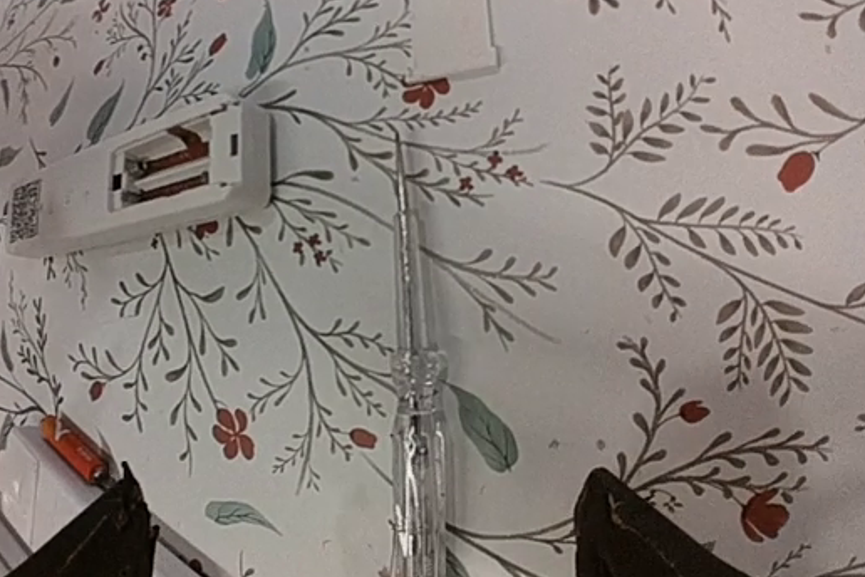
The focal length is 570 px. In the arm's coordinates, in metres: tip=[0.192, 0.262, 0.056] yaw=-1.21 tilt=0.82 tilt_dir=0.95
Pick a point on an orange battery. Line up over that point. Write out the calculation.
Orange battery: at (62, 436)
Spot straight below the gripper: (461, 456)
Error right in the picture: about -0.170 m
Error up in the picture: about -0.013 m (measured parallel to the ground, though from here the point appears above the landing spot)
Picture right, in the arm's axes = (cos(yaw), sin(yaw)) = (cos(-1.21), sin(-1.21)) = (0.353, -0.936)
Picture up, in the arm's axes = (-sin(yaw), cos(yaw)) = (0.936, 0.353)
Move = error right * picture right + error up * picture up = -0.170 * (0.353, -0.936) + (-0.013) * (0.936, 0.353) = (-0.072, 0.155) m
New position = tip + move = (0.192, 0.262) + (-0.072, 0.155) = (0.120, 0.417) m
Length of the move = sqrt((-0.072)^2 + 0.155^2) = 0.171 m
Lined up before moving (within 0.02 m)? 0.171 >= 0.02, so no
